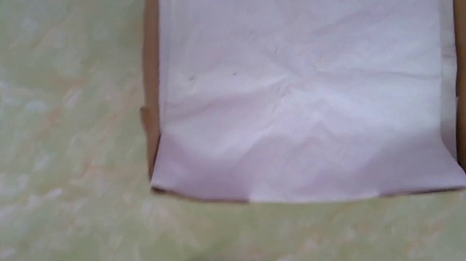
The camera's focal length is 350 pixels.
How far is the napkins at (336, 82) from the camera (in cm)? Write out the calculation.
Physical size ≈ 20.8 cm
Endpoints: (159, 82), (455, 82)
Size in the image = 455 - 159 = 296 px
Distance = focal length × physical size / size in the image = 350 × 20.8 / 296 = 24.6 cm
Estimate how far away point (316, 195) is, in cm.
23.0
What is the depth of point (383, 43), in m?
0.241
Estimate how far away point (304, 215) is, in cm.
26.3
